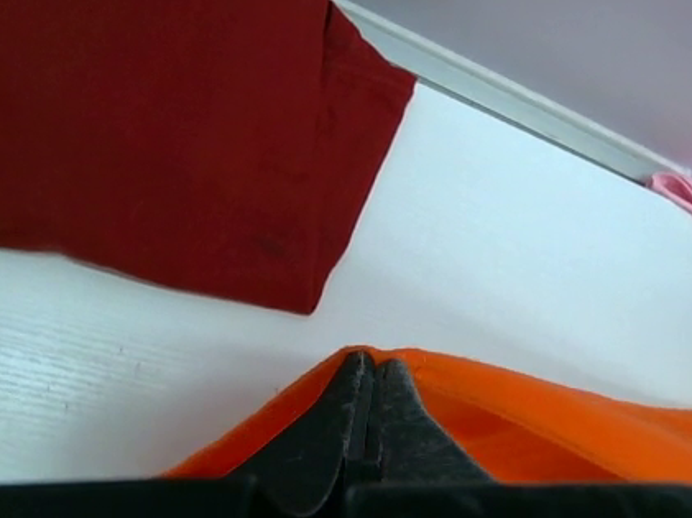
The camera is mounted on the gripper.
How far away from the viewer does the spot at pixel 446,209 sit? Answer: 0.464 m.
1 m: is the spot at pixel 413,22 farther than that from the camera? Return a boolean. Answer: False
Depth of the spot at pixel 145,15 from the viewer? Answer: 0.390 m.
How much distance lies between the spot at pixel 145,15 and the spot at pixel 489,89, point to point? Answer: 0.255 m.
Say which is more distant from the camera: the spot at pixel 160,252 or the spot at pixel 347,166. Answer: The spot at pixel 347,166.
Compute the depth of the spot at pixel 308,306 in camera coordinates. Answer: 0.405 m.
Does the spot at pixel 489,89 sit beyond the 0.76 m mark from the camera? Return a boolean. Answer: False
